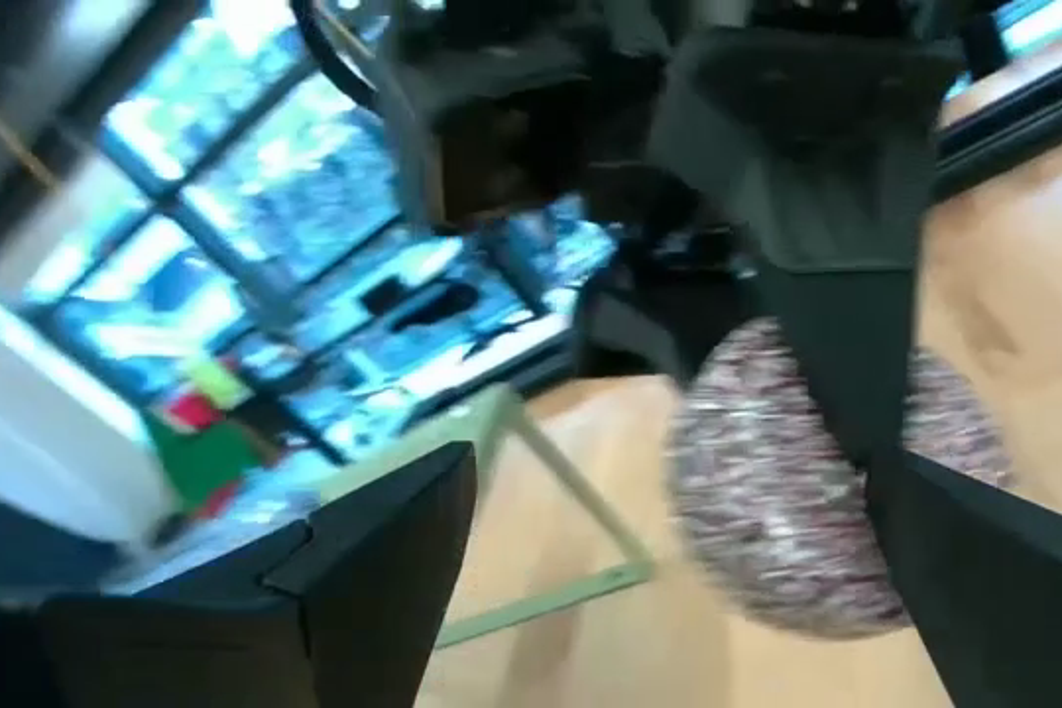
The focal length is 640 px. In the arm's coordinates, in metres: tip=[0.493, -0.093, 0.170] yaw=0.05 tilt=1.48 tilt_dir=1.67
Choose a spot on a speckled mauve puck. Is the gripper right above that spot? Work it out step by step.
Speckled mauve puck: at (767, 490)
Where the gripper would land: (693, 506)
Error right in the picture ≈ 0.013 m
Error up in the picture ≈ -0.003 m
Picture right, in the arm's axes = (cos(yaw), sin(yaw)) = (cos(0.05), sin(0.05)) = (0.999, 0.050)
Picture up, in the arm's axes = (-sin(yaw), cos(yaw)) = (-0.050, 0.999)
Move = error right * picture right + error up * picture up = 0.013 * (0.999, 0.050) + (-0.003) * (-0.050, 0.999) = (0.013, -0.002) m
New position = tip + move = (0.493, -0.093) + (0.013, -0.002) = (0.506, -0.095) m
Distance to move = sqrt(0.013^2 + (-0.002)^2) = 0.013 m
Lined up (within 0.02 m)? 0.013 < 0.02, so yes
